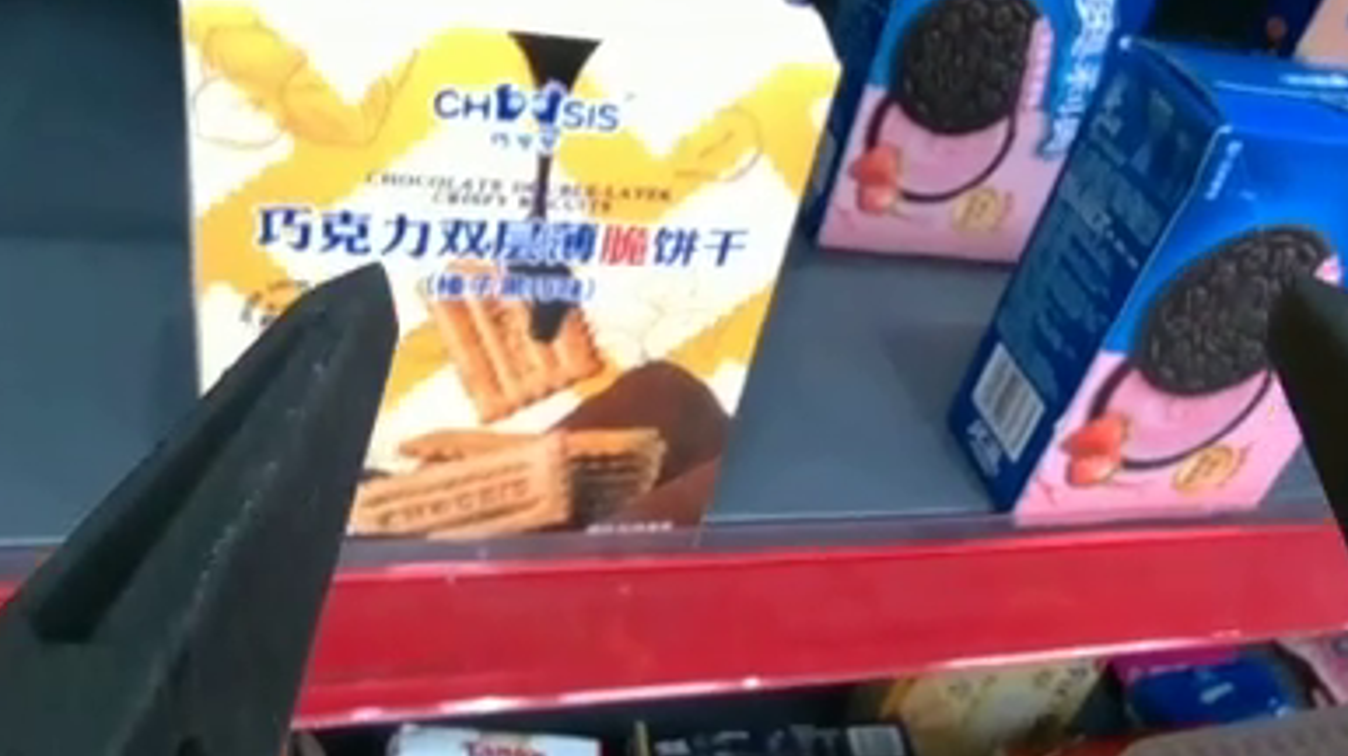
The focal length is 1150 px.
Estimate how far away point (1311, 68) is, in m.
0.312
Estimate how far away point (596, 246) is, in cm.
23.4
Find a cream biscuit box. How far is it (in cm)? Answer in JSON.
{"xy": [509, 120], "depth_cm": 21.2}
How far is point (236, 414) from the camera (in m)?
0.094
